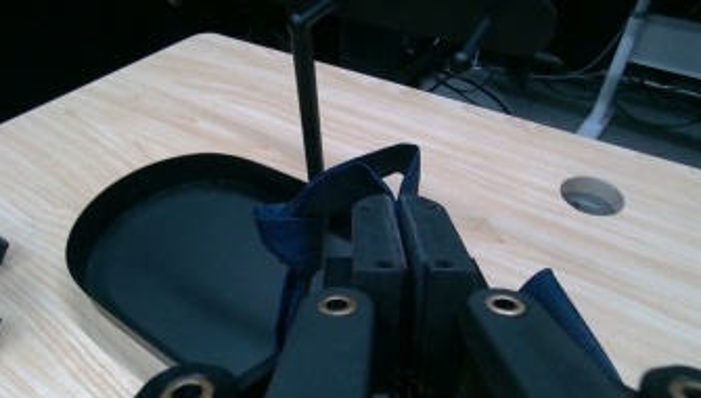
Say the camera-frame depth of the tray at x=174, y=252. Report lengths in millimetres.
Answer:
335 mm, roughly.
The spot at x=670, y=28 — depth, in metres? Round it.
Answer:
Roughly 1.29 m from the viewpoint.
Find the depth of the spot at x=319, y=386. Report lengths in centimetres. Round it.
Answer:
Its depth is about 5 cm.
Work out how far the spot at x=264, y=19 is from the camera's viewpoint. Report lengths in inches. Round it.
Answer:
It's roughly 59 in from the lens.
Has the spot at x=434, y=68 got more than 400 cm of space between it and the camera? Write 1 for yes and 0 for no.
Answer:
0
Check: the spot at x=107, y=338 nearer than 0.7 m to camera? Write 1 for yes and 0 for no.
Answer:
1
